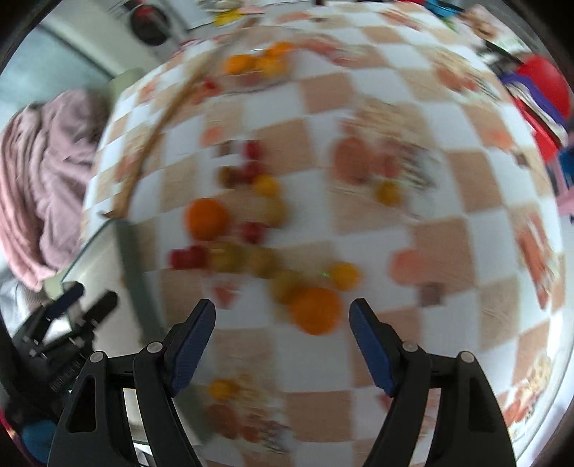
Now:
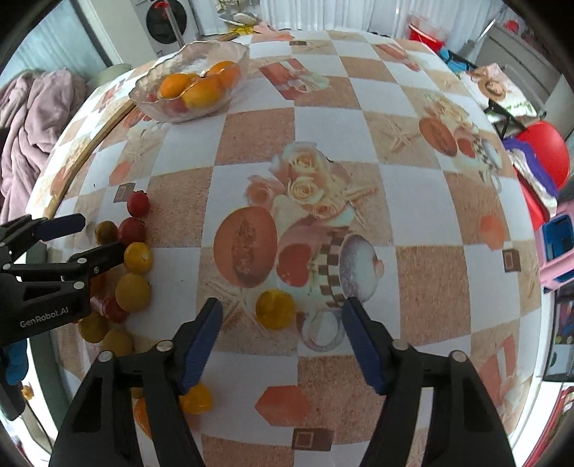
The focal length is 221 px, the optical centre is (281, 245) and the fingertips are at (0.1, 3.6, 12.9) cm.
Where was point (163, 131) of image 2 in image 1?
[237, 100]
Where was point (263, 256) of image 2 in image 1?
[366, 165]
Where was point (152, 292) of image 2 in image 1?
[285, 208]
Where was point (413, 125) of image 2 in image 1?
[430, 74]
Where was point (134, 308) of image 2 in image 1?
[278, 219]
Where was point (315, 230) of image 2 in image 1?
[393, 146]
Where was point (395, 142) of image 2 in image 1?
[423, 87]
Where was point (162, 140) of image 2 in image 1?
[242, 106]
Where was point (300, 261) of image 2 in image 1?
[391, 165]
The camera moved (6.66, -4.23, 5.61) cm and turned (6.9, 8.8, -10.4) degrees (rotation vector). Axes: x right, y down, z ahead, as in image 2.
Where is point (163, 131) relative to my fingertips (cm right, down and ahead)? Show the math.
Match in image 1: (237, 100)
Lens distortion: too large to triangulate
Estimated depth ≈ 18.3 cm
Right of the camera ≈ -12.3 cm
Down from the camera ≈ -11.8 cm
Offset = (right, down, depth) - fingertips = (-12.3, -11.8, 18.3) - (0.1, 3.6, 12.9) = (-12.4, -15.4, 5.4) cm
Would closing now pinch that exact spot? no
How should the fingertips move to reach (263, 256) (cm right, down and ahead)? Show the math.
Match in image 1: (366, 165)
Lens distortion: too large to triangulate
Estimated depth ≈ 13.5 cm
Right of the camera = (x - centre x) × depth / focal length = (263 - 281) × 13.5 / 221 = -1.1 cm
Down from the camera = (y - centre y) × depth / focal length = (256 - 245) × 13.5 / 221 = 0.7 cm
Offset = (right, down, depth) - fingertips = (-1.1, 0.7, 13.5) - (0.1, 3.6, 12.9) = (-1.2, -2.9, 0.6) cm
Would closing now pinch that exact spot? no
